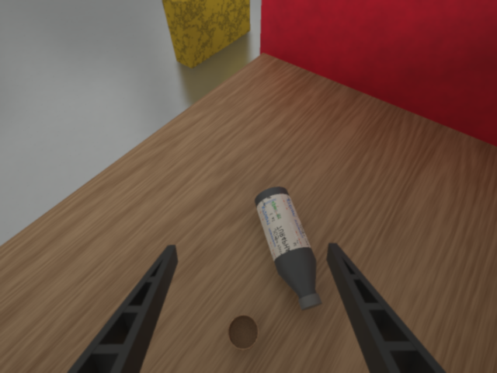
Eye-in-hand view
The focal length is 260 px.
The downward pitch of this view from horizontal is 56 deg.
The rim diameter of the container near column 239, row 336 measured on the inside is 3.9 centimetres.
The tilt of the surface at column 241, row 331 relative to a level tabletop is 0 deg.
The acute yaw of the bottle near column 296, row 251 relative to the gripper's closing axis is 75 deg.
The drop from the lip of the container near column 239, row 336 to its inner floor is 2.2 centimetres.
